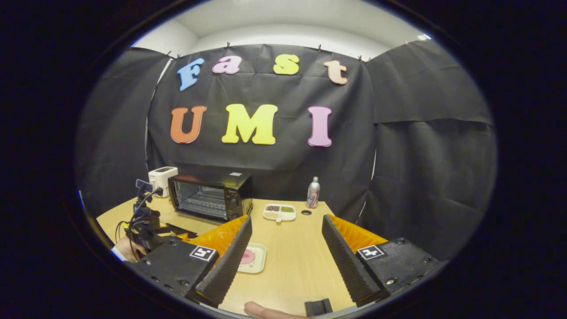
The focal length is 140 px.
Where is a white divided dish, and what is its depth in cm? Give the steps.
Pixel: (276, 215)
Edge pixels: (263, 213), (296, 213)
Size in pixels = 296 - 263 = 33 px
Actual size ≈ 16.0 cm
Depth = focal length · actual size / size in pixels = 140 · 16.0 / 33 = 67.9 cm
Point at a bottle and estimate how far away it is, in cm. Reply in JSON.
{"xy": [313, 186], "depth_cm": 71.8}
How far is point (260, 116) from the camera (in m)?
0.85
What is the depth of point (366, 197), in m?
0.91
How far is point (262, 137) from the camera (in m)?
0.86
